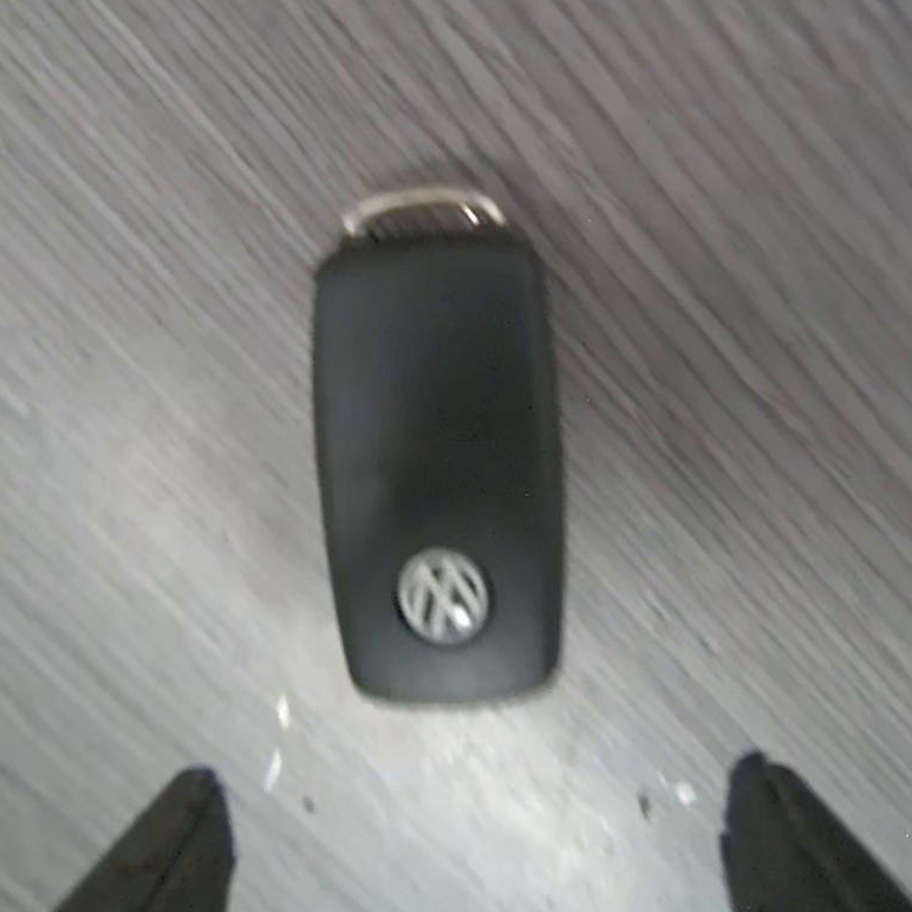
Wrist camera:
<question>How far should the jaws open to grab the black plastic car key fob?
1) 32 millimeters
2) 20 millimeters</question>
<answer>1</answer>
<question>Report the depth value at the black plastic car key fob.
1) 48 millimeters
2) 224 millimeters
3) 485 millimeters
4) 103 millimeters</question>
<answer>4</answer>
